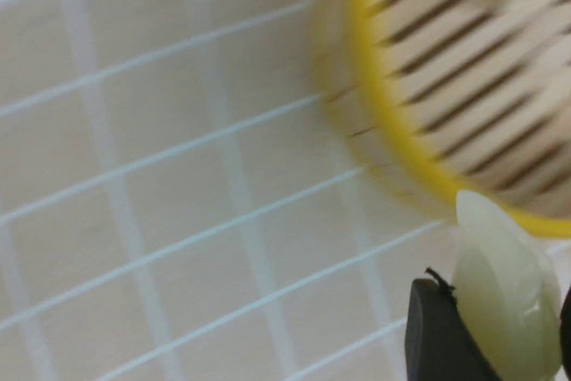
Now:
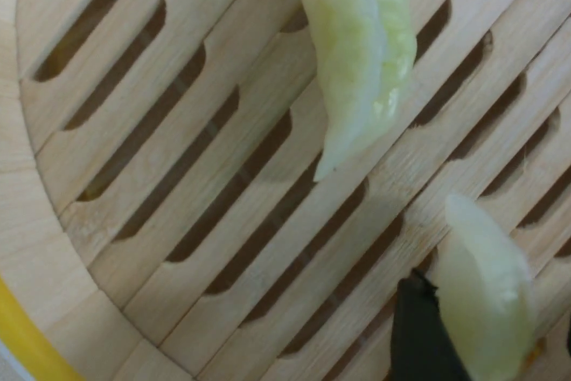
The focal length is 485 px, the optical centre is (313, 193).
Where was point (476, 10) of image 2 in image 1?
out of view
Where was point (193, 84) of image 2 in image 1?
out of view
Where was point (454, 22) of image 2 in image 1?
out of view
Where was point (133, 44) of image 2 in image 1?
out of view
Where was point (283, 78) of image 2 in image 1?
out of view
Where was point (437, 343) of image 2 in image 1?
on the gripper
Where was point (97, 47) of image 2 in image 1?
out of view
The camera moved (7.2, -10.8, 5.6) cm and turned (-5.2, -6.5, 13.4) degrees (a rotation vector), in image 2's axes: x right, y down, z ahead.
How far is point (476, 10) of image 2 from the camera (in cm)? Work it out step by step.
Same point in image 1: out of view, so can't triangulate
Depth by eye ~ 13.4 cm
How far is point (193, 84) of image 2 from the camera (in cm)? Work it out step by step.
Same point in image 1: out of view, so can't triangulate
Depth by eye ~ 13.1 cm
